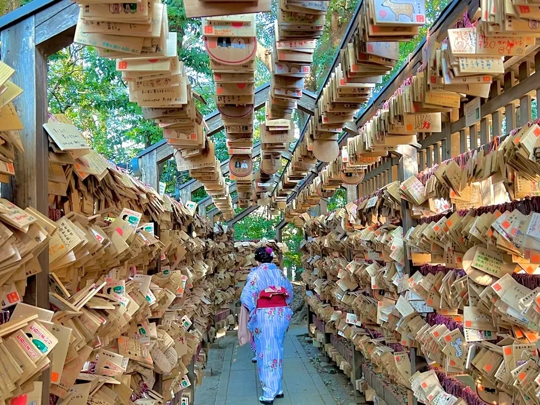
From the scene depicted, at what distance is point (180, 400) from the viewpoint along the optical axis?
15.6ft

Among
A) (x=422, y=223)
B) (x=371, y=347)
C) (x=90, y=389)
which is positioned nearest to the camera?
(x=90, y=389)

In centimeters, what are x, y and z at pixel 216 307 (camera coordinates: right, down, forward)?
(-93, 185, 953)

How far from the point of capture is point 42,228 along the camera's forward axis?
1470mm

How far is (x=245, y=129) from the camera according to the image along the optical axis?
12.0ft

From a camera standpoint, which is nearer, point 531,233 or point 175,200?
point 531,233

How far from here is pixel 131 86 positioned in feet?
7.09

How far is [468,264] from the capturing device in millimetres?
2326

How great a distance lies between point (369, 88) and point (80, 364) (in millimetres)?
1786

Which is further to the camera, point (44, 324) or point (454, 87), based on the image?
point (454, 87)

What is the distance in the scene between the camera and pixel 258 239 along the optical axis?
15.1m

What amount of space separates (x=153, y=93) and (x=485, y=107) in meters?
1.59

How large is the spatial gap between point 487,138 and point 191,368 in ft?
13.5

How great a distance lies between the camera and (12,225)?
137 cm

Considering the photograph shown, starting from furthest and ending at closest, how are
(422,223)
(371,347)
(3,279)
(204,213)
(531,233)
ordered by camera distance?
1. (204,213)
2. (371,347)
3. (422,223)
4. (531,233)
5. (3,279)

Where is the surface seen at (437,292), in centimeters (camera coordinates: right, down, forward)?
(93, 50, 298)

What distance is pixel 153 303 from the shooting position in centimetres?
339

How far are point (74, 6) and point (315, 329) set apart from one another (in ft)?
25.8

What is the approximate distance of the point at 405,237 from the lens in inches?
134

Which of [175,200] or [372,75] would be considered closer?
[372,75]

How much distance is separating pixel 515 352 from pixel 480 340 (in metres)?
0.30

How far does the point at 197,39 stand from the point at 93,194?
5.91 m

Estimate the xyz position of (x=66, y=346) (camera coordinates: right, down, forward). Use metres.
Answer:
(-0.65, 0.46, 1.73)
